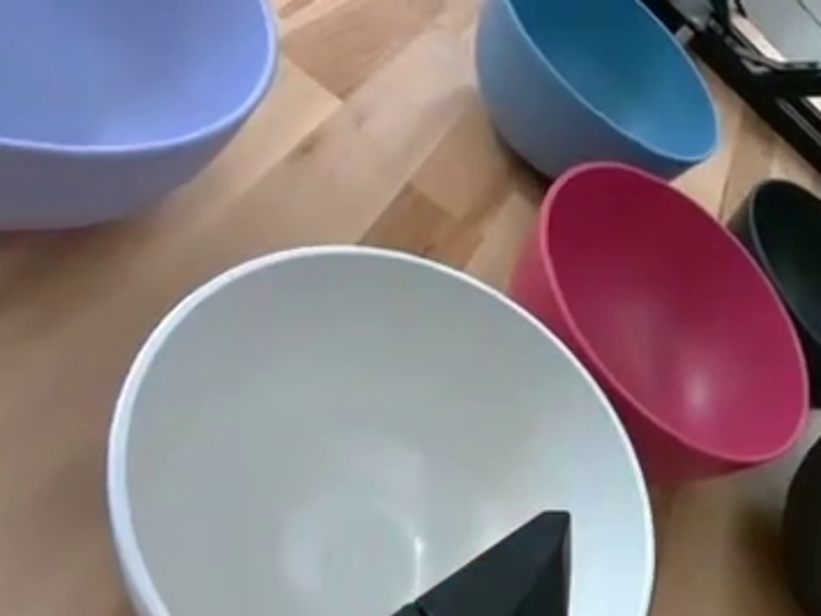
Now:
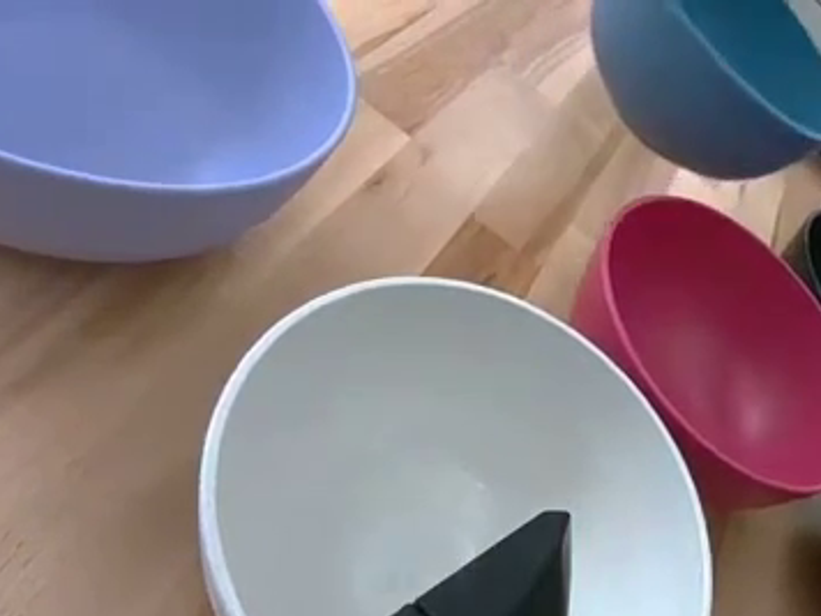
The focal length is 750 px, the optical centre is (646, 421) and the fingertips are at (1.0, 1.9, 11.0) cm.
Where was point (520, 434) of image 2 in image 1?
[458, 411]
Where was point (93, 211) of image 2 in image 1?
out of view
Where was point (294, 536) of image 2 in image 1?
[217, 520]
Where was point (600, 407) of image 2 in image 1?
[541, 382]
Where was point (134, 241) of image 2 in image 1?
[38, 208]
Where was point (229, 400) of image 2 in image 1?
[137, 375]
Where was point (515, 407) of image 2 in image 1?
[453, 382]
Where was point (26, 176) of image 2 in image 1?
out of view
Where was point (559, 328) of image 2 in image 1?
[499, 301]
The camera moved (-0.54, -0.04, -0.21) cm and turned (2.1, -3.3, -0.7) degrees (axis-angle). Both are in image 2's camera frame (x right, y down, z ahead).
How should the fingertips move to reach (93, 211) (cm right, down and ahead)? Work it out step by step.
Match in image 1: out of view, so can't triangulate
Depth by eye ≈ 19.0 cm
Right of the camera ≈ -14.2 cm
Down from the camera ≈ -5.4 cm
From the fingertips = (right, down, depth) - fingertips = (-14.2, -5.4, 19.0) - (1.0, 1.9, 11.0) = (-15.2, -7.3, 8.0) cm
Between the fingers? no
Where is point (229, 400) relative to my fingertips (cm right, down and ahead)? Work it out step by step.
Match in image 1: (137, 375)
Lens distortion: small
Without the rotation = (137, 375) rotated by (-2.1, 3.3, 0.7) degrees = (199, 398)
Disparity in x = 199 - 229 = -30 px
Pixels from centre = 199 - 646 = -447 px
Depth = (focal length · move right - pixels from centre · move ahead) / disparity = (750 · (-0.54) - (-447) · (-0.21)) / (-30) = (-405 - 93.87) / (-30) = -498.87 / (-30) = 16.6 cm
Right of the camera = (x - centre x) · depth / focal length = (229 - 646) · 16.6 / 750 = -9.2 cm
Down from the camera = (y - centre y) · depth / focal length = (400 - 421) · 16.6 / 750 = -0.5 cm
From the fingertips = (right, down, depth) - fingertips = (-9.2, -0.5, 16.6) - (1.0, 1.9, 11.0) = (-10.2, -2.4, 5.6) cm
Between the fingers? no
